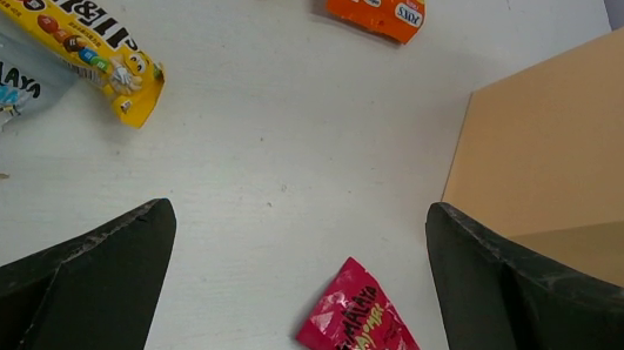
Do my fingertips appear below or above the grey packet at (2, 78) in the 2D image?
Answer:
Below.
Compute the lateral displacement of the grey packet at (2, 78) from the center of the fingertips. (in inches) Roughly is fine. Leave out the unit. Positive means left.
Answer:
+8
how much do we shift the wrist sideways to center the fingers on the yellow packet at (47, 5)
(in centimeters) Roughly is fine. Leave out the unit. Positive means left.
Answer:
+17
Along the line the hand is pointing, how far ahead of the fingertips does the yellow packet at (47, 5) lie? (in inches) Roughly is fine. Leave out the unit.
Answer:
7
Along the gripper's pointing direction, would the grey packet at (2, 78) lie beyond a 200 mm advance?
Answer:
No.
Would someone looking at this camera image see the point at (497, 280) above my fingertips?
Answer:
No.
